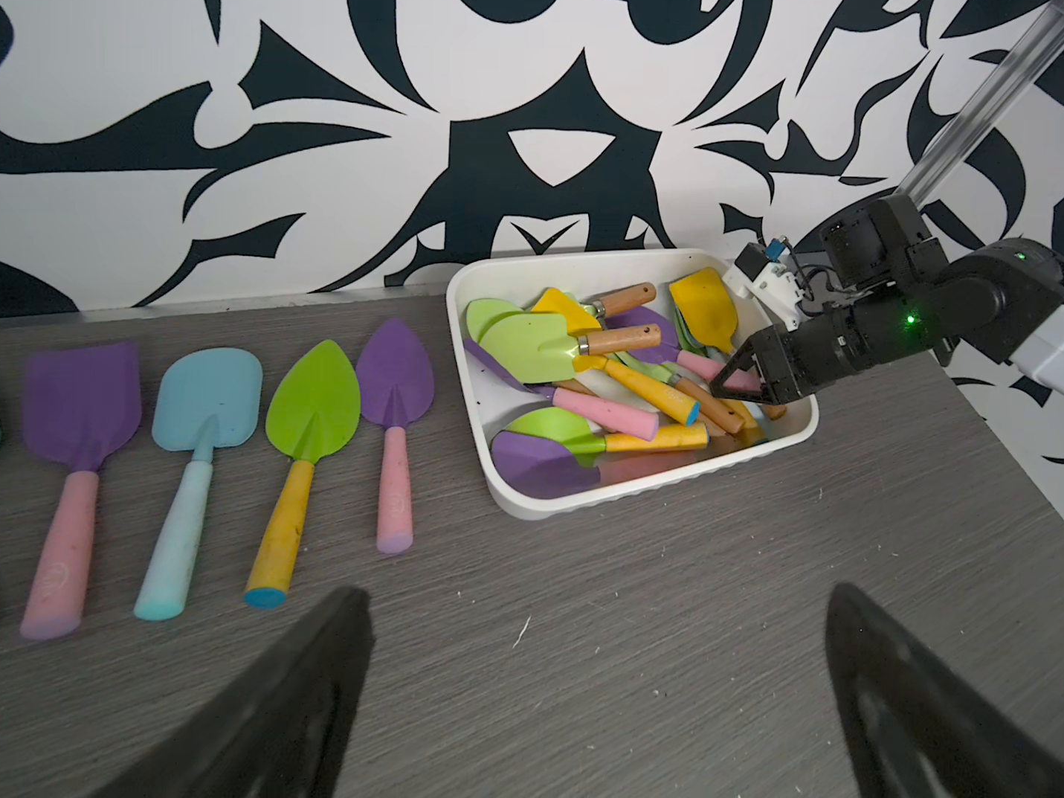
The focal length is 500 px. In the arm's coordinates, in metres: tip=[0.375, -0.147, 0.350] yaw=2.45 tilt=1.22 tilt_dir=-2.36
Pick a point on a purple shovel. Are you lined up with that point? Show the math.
Purple shovel: pixel (395, 372)
Spot straight below the gripper: (459, 762)
Offset right in the picture: about -0.106 m
Offset up in the picture: about 0.273 m
Picture right, in the arm's axes = (cos(yaw), sin(yaw)) = (cos(2.45), sin(2.45)) = (-0.770, 0.638)
Picture up, in the arm's axes = (-sin(yaw), cos(yaw)) = (-0.638, -0.770)
Move = offset right * picture right + offset up * picture up = -0.106 * (-0.770, 0.638) + 0.273 * (-0.638, -0.770) = (-0.093, -0.278) m
Target = tip + move = (0.375, -0.147) + (-0.093, -0.278) = (0.282, -0.425) m
Distance to move = sqrt((-0.093)^2 + (-0.278)^2) = 0.293 m
Lined up (within 0.02 m)? 0.293 >= 0.02, so no
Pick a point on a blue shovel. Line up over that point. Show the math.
Blue shovel: pixel (207, 405)
Spot straight below the gripper: (459, 762)
Offset right in the picture: about -0.240 m
Offset up in the picture: about 0.209 m
Picture right, in the arm's axes = (cos(yaw), sin(yaw)) = (cos(2.45), sin(2.45)) = (-0.770, 0.638)
Picture up, in the arm's axes = (-sin(yaw), cos(yaw)) = (-0.638, -0.770)
Move = offset right * picture right + offset up * picture up = -0.240 * (-0.770, 0.638) + 0.209 * (-0.638, -0.770) = (0.051, -0.314) m
Target = tip + move = (0.375, -0.147) + (0.051, -0.314) = (0.426, -0.461) m
Distance to move = sqrt(0.051^2 + (-0.314)^2) = 0.318 m
Lined up before moving (within 0.02 m)? 0.318 >= 0.02, so no
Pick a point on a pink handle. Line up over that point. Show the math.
Pink handle: pixel (59, 585)
Spot straight below the gripper: (459, 762)
Offset right in the picture: about -0.261 m
Offset up in the picture: about 0.076 m
Picture right, in the arm's axes = (cos(yaw), sin(yaw)) = (cos(2.45), sin(2.45)) = (-0.770, 0.638)
Picture up, in the arm's axes = (-sin(yaw), cos(yaw)) = (-0.638, -0.770)
Move = offset right * picture right + offset up * picture up = -0.261 * (-0.770, 0.638) + 0.076 * (-0.638, -0.770) = (0.152, -0.225) m
Target = tip + move = (0.375, -0.147) + (0.152, -0.225) = (0.527, -0.372) m
Distance to move = sqrt(0.152^2 + (-0.225)^2) = 0.272 m
Lined up before moving (within 0.02 m)? 0.272 >= 0.02, so no
